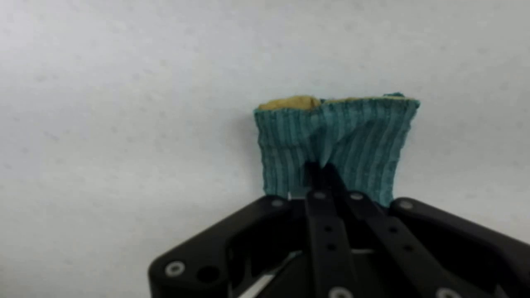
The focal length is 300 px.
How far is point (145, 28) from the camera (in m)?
0.16
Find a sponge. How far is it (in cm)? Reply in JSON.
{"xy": [345, 133], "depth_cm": 15.1}
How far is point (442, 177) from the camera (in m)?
0.18
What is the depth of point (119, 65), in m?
0.17
